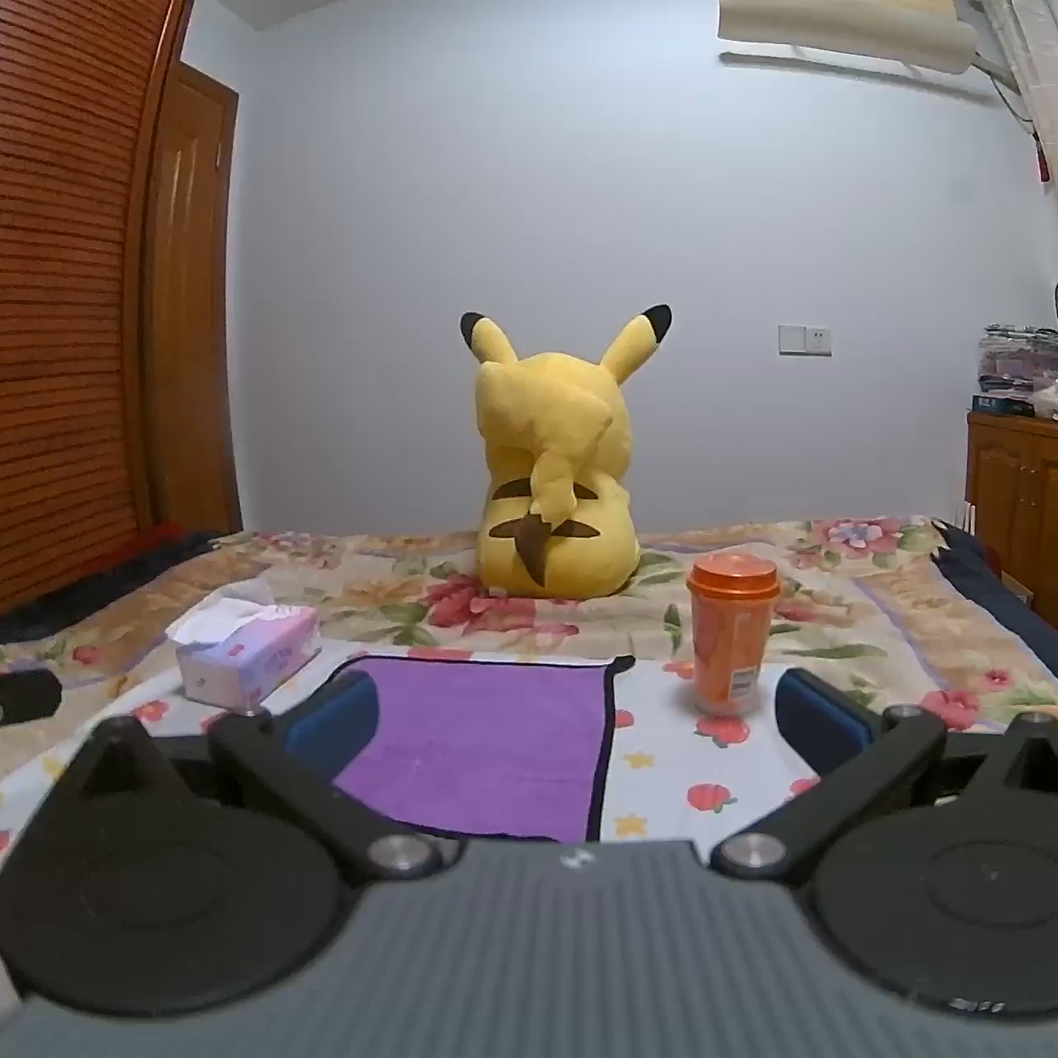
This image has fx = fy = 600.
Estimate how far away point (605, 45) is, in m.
1.49
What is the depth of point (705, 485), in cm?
181.8
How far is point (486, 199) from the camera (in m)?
1.66
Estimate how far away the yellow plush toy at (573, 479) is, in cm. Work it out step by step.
Real size ≈ 35.0 cm
Edge pixels: (568, 355), (578, 598)
Size in the image = √((578 − 568)² + (598 − 355)²) = 243 px
Distance = focal length × real size ÷ size in the image = 600 × 35.0 ÷ 243 = 86.4 cm
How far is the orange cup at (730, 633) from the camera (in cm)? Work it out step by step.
Real size ≈ 6.5 cm
Edge pixels: (694, 636), (769, 631)
Size in the image = √((769 − 694)² + (636 − 631)²) = 75 px
Distance = focal length × real size ÷ size in the image = 600 × 6.5 ÷ 75 = 52.0 cm
